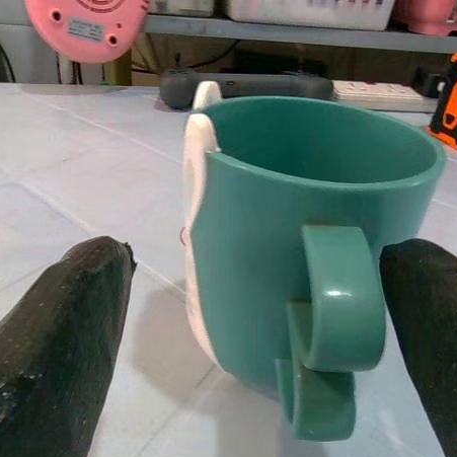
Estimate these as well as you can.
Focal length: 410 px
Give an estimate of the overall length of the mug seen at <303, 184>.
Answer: 11 cm.
